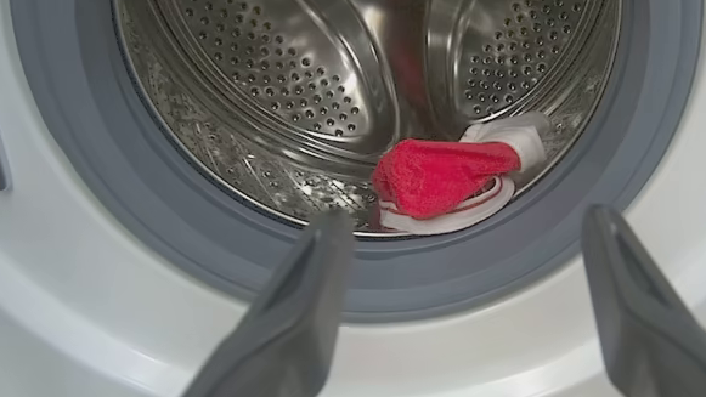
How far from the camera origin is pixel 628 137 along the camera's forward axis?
30.1 centimetres

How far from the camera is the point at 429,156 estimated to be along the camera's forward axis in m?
0.399

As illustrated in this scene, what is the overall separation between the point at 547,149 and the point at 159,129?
246 millimetres

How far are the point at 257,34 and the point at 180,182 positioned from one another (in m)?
0.256

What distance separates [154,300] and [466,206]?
200mm

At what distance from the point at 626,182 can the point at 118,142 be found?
272mm

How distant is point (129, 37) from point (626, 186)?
28.9 cm

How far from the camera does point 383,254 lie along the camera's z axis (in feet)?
1.302

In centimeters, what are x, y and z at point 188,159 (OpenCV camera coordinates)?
(-9.9, -2.5, 39.1)

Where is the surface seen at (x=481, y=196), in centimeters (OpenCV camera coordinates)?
(9.0, -0.1, 40.7)

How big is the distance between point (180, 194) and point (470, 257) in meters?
0.176

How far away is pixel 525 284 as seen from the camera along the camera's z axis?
359mm

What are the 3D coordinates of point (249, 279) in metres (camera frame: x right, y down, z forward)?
(-0.057, 0.046, 0.365)

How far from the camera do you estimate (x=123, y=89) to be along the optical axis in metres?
0.340

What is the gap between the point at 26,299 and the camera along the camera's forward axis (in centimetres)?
36.5

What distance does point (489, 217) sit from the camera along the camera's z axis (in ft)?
1.306

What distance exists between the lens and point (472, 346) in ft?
1.280

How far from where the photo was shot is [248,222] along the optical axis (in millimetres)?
393
